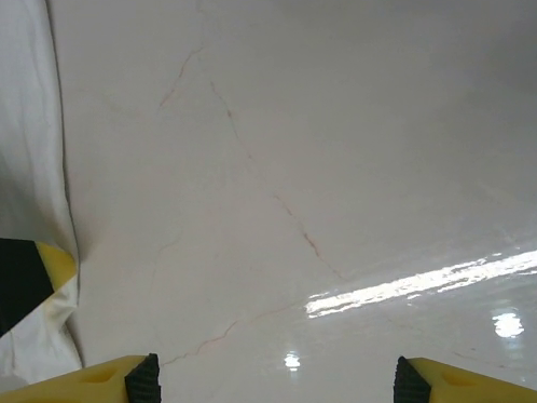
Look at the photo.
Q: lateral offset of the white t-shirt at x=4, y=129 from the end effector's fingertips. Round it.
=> Looks like 19 centimetres to the left.
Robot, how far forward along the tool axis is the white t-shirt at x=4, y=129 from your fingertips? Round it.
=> It's 23 centimetres.
